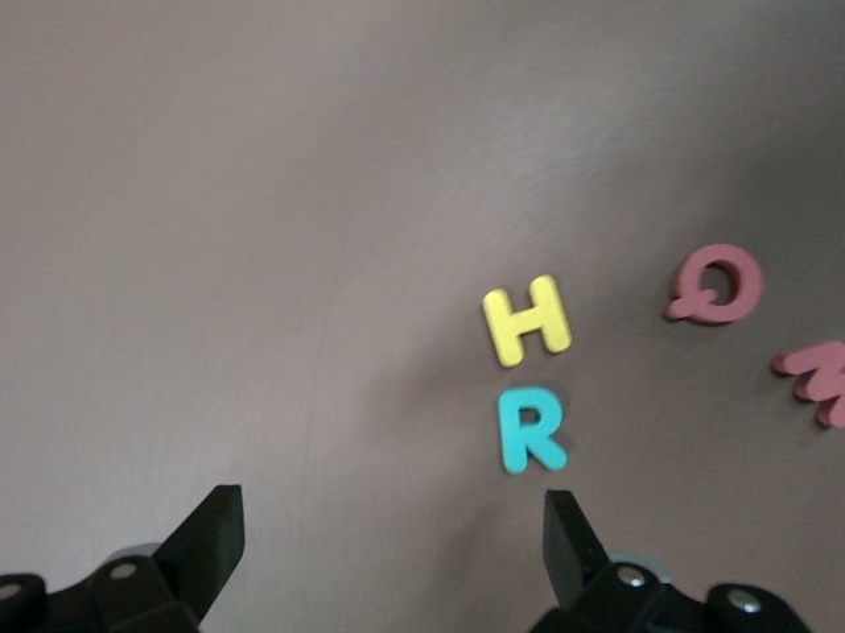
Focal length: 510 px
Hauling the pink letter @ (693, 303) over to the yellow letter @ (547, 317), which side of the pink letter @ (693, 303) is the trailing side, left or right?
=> Right.
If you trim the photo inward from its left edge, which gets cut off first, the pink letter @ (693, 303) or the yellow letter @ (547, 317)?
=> The yellow letter.
